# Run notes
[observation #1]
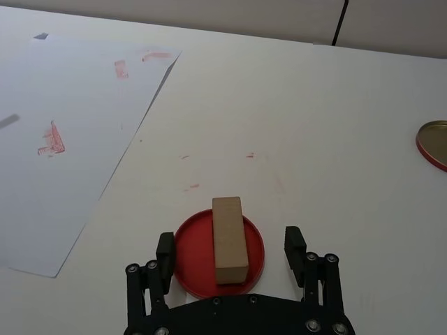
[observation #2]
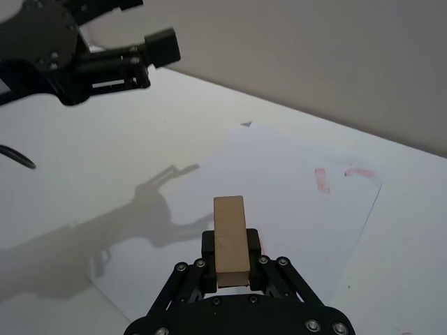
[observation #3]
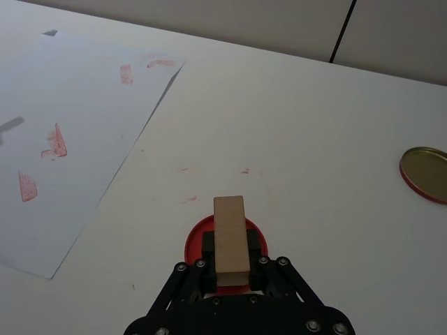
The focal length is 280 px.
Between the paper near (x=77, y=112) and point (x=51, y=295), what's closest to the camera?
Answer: Going with point (x=51, y=295).
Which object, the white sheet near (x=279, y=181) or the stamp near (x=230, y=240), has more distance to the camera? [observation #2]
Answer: The white sheet sits farther back.
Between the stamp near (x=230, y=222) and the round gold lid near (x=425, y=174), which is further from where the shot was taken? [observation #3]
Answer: It's the round gold lid.
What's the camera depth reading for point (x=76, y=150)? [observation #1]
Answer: That's 25.7 centimeters.
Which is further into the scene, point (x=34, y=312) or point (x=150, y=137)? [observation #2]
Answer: Point (x=150, y=137), I'd say.
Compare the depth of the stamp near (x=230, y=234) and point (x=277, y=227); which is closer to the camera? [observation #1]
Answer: the stamp near (x=230, y=234)
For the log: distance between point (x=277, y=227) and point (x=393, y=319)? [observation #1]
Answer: Roughly 9.0 centimeters in a straight line.
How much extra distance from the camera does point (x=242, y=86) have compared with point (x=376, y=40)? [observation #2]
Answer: The gap is 17.2 centimeters.
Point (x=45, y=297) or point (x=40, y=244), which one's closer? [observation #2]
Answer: It's point (x=45, y=297).
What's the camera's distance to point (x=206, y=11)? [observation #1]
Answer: Estimated at 37.4 centimeters.
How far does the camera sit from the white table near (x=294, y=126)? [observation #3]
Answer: The depth is 30.8 centimeters.
